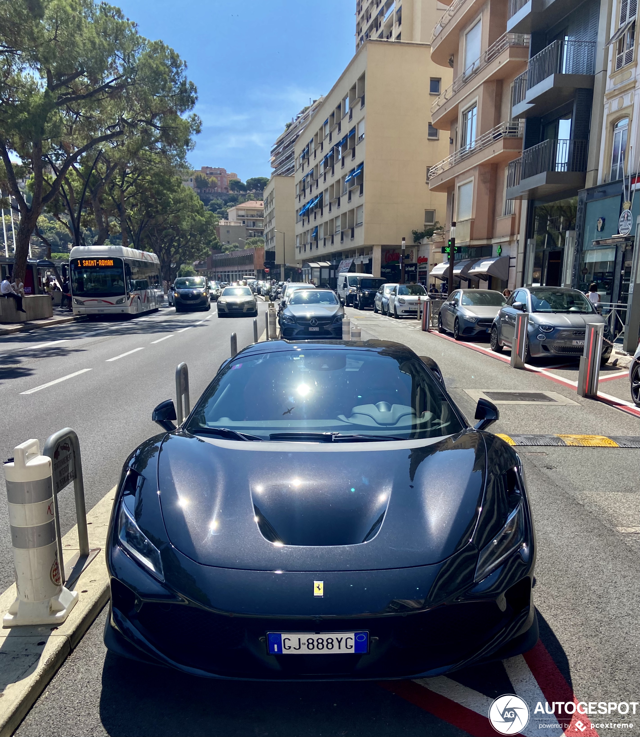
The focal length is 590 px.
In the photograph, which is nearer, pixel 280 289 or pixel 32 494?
pixel 32 494

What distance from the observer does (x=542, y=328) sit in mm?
12477

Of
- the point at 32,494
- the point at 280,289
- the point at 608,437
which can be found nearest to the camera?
the point at 32,494

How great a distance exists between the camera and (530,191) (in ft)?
74.2

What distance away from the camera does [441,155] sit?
47.5 m

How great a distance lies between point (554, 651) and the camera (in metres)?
2.86

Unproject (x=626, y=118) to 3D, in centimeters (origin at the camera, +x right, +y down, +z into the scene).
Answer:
(916, -748, 1752)

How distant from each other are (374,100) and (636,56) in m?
32.2

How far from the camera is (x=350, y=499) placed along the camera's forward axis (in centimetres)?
264

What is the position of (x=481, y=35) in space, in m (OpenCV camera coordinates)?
(7.88, -16.23, 28.59)

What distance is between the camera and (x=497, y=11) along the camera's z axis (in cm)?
2744

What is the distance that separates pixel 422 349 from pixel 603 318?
4.46 m

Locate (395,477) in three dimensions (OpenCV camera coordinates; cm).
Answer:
(36, 52, 281)

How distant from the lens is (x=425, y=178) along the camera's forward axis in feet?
157

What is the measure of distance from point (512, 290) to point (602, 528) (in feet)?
70.1

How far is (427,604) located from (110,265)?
27677 mm

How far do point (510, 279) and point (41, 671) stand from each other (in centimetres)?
2655

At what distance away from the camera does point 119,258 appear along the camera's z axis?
27.4 m

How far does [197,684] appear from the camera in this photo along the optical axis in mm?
2582

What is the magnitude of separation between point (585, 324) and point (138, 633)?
1141 centimetres

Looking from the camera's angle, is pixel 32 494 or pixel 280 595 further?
pixel 32 494

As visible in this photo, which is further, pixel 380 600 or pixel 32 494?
pixel 32 494

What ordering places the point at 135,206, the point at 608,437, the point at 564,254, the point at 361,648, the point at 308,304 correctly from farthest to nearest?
1. the point at 135,206
2. the point at 564,254
3. the point at 308,304
4. the point at 608,437
5. the point at 361,648
